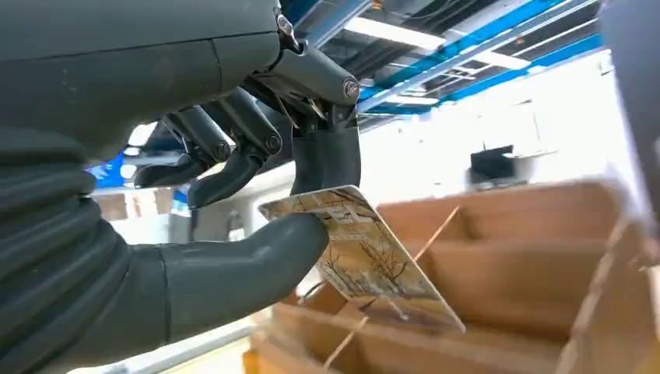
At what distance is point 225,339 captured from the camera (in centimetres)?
34.9

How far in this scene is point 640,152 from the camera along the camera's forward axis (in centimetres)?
21.9

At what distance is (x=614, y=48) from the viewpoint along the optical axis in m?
0.218

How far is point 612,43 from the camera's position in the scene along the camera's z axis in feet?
0.717

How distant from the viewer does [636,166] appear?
0.223 meters
